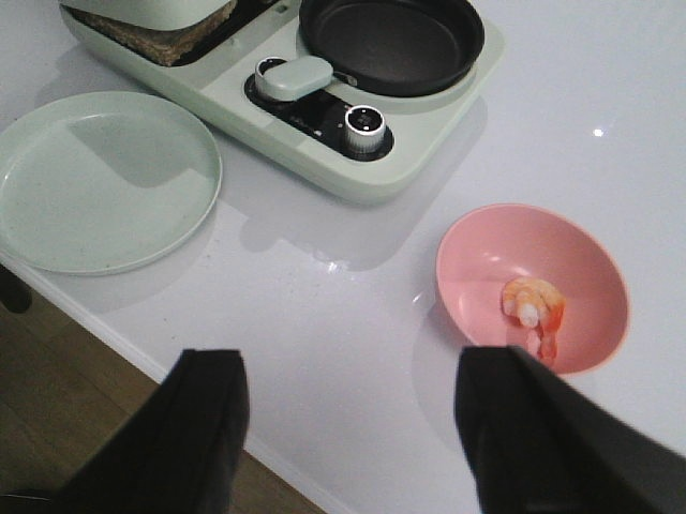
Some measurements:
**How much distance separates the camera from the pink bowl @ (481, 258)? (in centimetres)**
Around 41.0 cm.

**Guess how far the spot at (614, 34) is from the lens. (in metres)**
Around 0.626 m.

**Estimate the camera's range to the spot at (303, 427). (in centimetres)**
Around 35.4 cm.

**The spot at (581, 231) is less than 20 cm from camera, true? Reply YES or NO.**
NO.

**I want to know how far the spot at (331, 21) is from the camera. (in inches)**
Around 19.4 in.

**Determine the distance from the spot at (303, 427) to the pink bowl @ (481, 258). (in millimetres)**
Around 183 mm.

